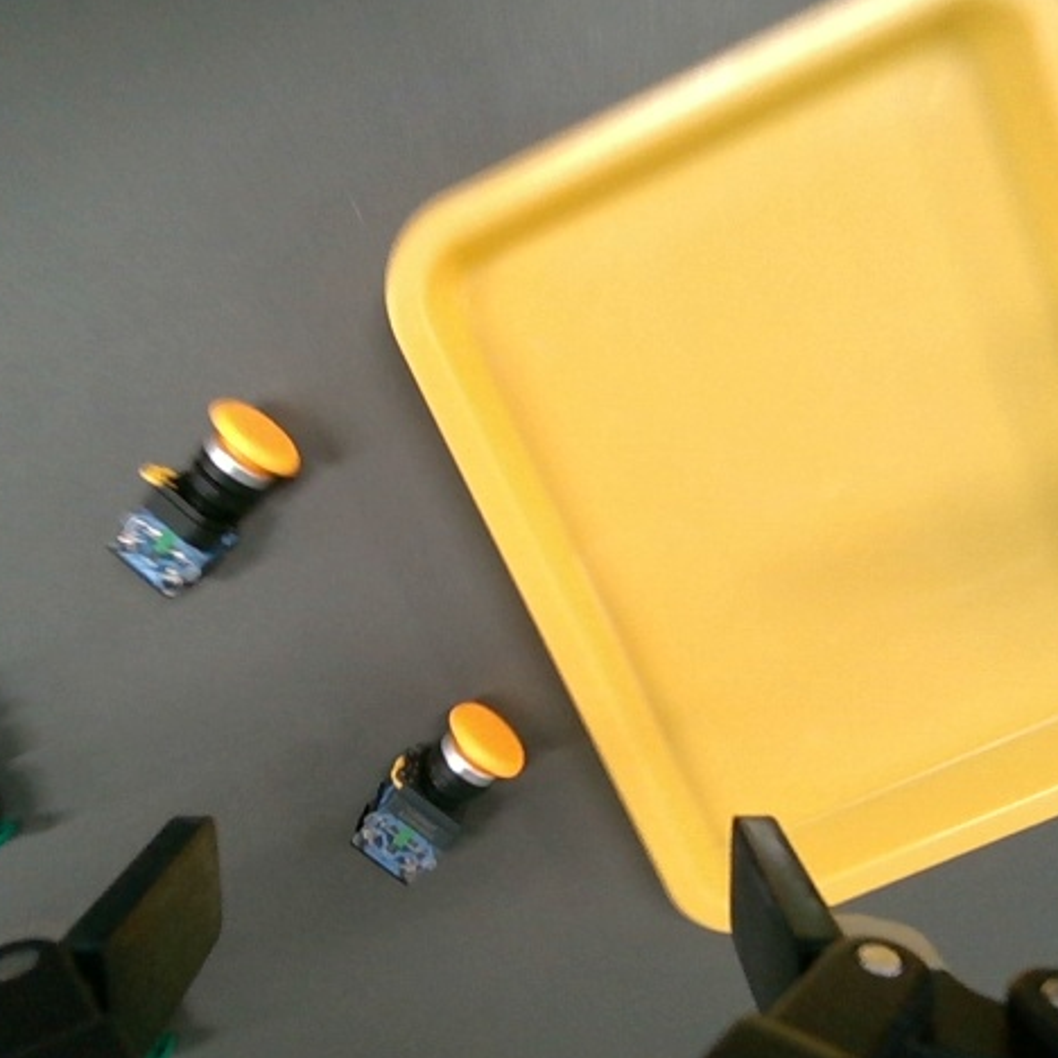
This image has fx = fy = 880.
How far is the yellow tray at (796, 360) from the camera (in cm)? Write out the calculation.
Physical size ~ 33.2 cm
Opposite edges: (698, 70), (1008, 832)
Size in pixels = sqrt((1008 - 698)**2 + (832 - 70)**2) = 823 px
Depth = focal length * physical size / size in pixels = 880 * 33.2 / 823 = 35.5 cm
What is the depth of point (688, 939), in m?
0.422
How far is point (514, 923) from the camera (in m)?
0.421
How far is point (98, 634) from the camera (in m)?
0.390
